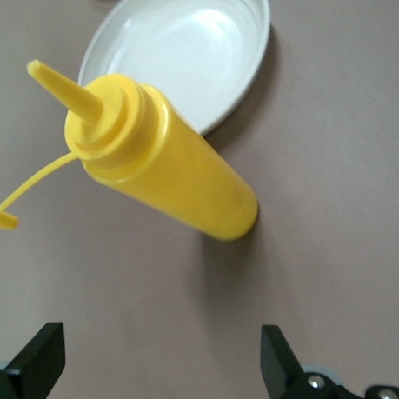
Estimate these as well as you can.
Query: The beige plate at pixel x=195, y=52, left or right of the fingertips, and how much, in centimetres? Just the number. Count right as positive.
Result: +1.9
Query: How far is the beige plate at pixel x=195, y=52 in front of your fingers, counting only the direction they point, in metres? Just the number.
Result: 0.167
